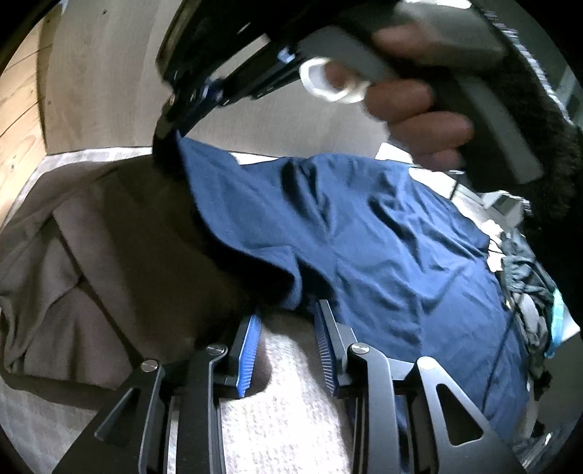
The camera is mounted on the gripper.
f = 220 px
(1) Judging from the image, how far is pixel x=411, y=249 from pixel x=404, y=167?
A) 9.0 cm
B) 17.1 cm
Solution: B
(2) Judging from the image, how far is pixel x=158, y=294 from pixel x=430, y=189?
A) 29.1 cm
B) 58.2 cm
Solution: B
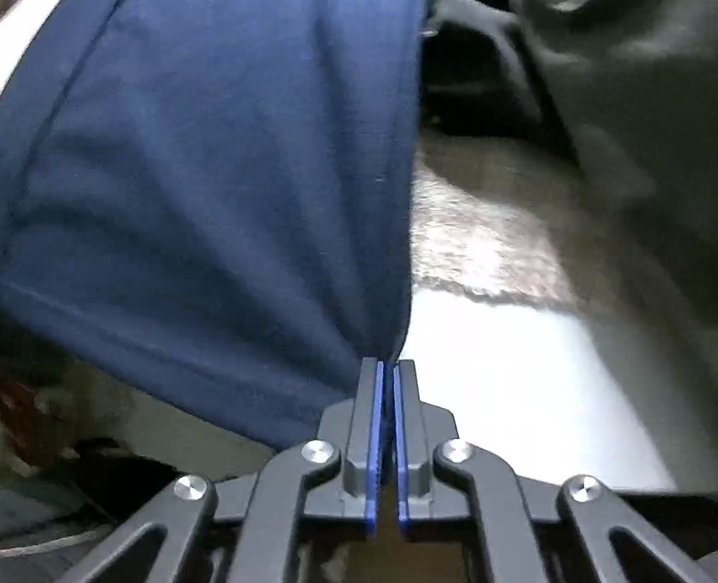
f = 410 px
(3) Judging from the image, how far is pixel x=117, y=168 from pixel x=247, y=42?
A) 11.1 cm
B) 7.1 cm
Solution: B
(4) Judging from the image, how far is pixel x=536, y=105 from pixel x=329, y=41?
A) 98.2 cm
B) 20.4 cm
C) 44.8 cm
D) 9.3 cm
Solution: D
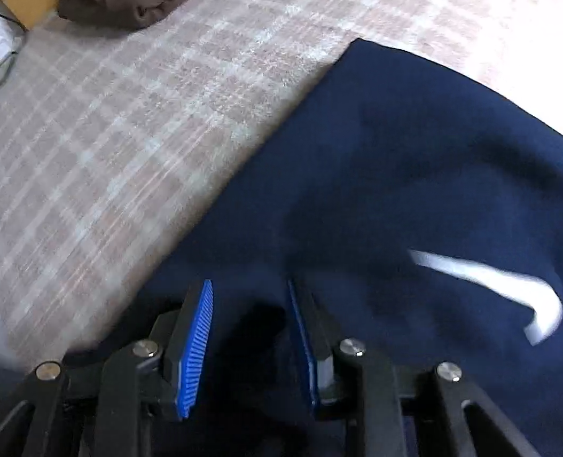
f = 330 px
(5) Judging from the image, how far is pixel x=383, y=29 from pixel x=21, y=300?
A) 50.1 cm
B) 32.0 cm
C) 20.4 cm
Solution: B
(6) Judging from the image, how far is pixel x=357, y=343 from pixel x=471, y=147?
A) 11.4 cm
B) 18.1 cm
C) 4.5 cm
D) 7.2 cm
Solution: A
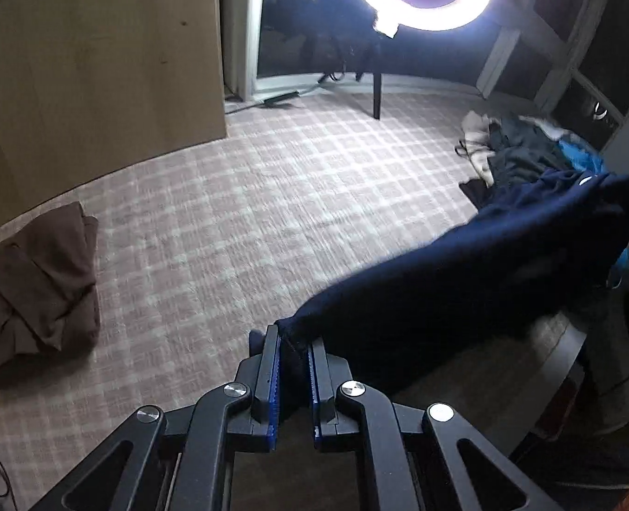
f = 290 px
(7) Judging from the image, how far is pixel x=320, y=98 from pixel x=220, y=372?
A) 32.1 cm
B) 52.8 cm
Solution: B
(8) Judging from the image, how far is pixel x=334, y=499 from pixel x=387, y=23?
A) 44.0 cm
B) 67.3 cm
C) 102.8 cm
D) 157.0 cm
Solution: B
